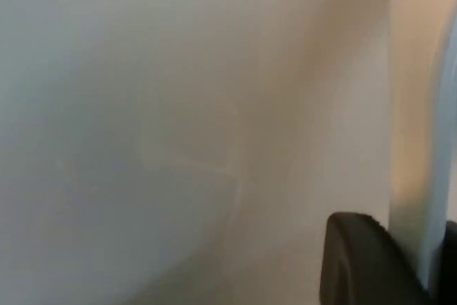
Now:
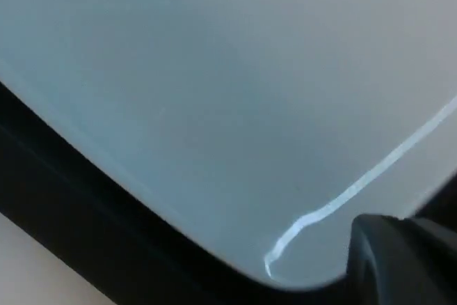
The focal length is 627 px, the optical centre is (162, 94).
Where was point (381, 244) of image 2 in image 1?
on the gripper
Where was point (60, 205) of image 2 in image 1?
out of view
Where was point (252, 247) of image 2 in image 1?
out of view
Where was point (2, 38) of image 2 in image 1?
out of view
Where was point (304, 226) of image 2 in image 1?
out of view
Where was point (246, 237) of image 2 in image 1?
out of view
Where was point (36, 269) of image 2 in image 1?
out of view
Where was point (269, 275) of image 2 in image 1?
out of view
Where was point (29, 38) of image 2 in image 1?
out of view
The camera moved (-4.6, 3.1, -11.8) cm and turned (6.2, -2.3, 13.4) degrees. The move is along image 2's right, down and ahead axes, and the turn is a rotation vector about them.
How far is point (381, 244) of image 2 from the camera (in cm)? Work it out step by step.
In image 1: it moves with the camera, so can't triangulate
Depth by eye ≈ 10.0 cm
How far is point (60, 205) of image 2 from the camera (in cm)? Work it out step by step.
In image 1: out of view, so can't triangulate
Depth by eye ≈ 23.6 cm
